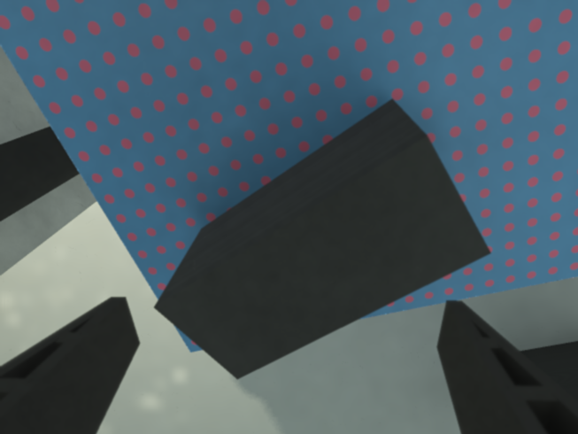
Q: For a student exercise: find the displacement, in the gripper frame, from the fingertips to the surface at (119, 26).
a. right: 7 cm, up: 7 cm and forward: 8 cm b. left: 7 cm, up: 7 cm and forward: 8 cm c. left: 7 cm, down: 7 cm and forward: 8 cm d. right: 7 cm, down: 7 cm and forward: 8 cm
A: b
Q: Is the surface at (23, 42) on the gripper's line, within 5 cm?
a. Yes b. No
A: b
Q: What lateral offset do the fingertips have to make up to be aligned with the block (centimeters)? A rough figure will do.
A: right: 1 cm
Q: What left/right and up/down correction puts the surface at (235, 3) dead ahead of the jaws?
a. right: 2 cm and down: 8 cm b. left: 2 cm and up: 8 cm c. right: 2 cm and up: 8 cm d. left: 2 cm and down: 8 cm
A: b
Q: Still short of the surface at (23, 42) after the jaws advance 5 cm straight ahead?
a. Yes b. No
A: a
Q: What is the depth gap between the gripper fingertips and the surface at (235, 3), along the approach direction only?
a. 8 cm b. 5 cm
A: a
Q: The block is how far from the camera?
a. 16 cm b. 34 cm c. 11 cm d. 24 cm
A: c
